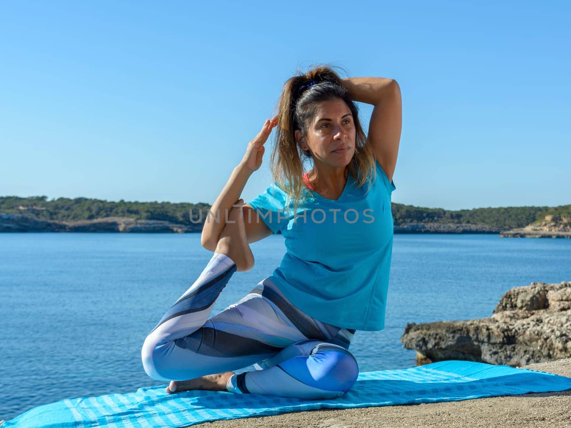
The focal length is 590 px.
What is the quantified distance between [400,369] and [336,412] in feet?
4.59

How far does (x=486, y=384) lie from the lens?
3.56 meters

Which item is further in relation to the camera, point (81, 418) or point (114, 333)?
point (114, 333)

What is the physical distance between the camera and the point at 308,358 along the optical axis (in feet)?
10.2

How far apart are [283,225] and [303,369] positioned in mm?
800

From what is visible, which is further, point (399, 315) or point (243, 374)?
point (399, 315)

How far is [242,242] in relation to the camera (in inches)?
129

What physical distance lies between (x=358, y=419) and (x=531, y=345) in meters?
5.78

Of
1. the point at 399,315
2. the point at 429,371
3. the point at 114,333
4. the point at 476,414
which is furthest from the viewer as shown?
the point at 399,315

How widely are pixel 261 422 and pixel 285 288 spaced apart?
2.57 ft

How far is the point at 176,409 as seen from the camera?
10.1ft

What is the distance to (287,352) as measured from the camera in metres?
3.33

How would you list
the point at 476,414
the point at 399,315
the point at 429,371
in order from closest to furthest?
the point at 476,414
the point at 429,371
the point at 399,315

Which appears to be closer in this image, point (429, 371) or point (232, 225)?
point (232, 225)

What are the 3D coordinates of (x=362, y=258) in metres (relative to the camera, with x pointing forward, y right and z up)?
(3.24, 0.42, -0.25)

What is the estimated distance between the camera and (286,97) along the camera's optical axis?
11.5 feet

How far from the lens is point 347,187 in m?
3.36

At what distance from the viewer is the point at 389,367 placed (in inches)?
467

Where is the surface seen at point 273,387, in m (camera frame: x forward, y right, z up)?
(3.20, -0.07, -0.94)

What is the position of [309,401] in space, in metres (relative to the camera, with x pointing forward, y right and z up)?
(3.15, 0.13, -1.00)

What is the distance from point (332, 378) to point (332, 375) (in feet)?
0.06

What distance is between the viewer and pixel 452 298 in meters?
24.7

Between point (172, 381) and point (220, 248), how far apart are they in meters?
0.84
